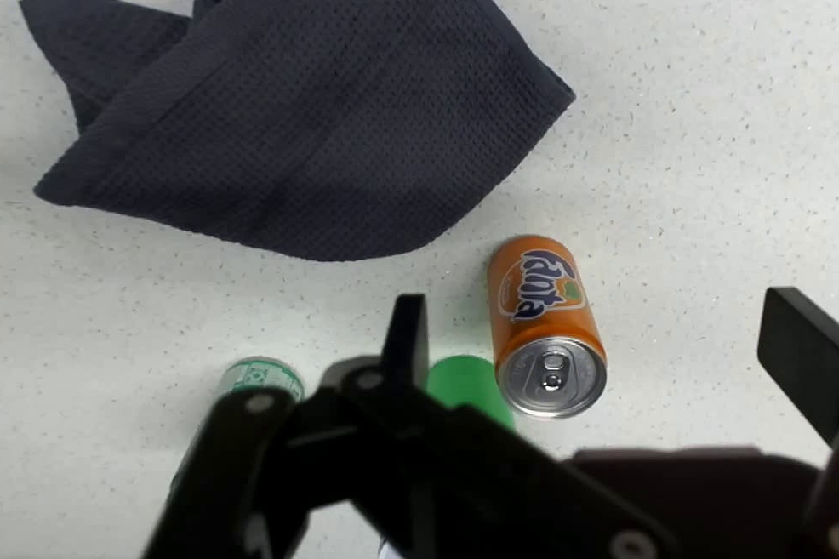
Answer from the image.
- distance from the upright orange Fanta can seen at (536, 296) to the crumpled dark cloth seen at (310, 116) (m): 0.145
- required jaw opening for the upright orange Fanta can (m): 0.052
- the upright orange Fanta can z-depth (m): 0.328
